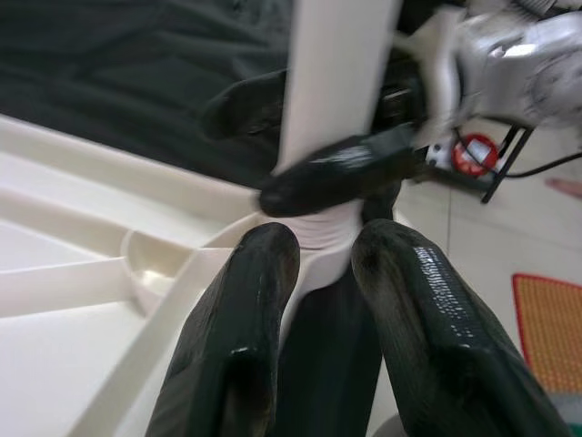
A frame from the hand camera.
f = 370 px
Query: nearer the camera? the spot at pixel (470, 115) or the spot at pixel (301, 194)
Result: the spot at pixel (301, 194)
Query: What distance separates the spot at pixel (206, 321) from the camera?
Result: 6 cm
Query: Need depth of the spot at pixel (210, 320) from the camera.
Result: 6 cm
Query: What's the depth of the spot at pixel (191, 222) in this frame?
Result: 22 cm
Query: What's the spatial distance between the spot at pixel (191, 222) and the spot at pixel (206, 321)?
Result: 17 cm
